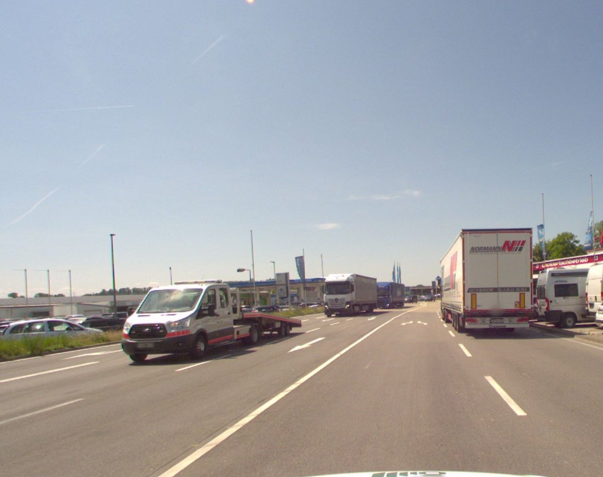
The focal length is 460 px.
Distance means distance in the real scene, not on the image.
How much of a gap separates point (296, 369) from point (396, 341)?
6454 mm

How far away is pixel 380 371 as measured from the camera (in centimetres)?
926

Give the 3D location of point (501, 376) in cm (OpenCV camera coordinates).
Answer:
(377, 255, 796)

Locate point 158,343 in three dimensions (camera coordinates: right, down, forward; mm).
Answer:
(-3690, 2833, 13295)

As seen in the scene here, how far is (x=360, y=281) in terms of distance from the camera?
46.2m

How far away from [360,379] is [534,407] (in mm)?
3671

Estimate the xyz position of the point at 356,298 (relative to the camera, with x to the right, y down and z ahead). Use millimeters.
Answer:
(5390, 5637, 43724)

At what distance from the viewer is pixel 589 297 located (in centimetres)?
1765

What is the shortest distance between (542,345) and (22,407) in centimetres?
1197

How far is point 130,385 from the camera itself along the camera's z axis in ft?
31.9

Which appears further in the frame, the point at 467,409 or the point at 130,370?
the point at 130,370

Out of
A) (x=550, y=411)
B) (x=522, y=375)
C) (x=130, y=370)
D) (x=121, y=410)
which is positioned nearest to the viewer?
(x=550, y=411)

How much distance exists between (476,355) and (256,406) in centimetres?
665

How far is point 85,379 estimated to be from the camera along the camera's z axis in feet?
36.7

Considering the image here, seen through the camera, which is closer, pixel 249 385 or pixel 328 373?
pixel 249 385

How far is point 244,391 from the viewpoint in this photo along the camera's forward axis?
7896 mm

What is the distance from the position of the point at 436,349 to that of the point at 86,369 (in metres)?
9.32

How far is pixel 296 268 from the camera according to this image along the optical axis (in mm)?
58259

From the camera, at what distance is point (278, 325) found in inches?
784

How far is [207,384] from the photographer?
30.0ft

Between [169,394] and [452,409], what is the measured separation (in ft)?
16.3

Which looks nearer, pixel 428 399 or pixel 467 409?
pixel 467 409

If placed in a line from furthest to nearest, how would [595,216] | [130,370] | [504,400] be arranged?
1. [595,216]
2. [130,370]
3. [504,400]
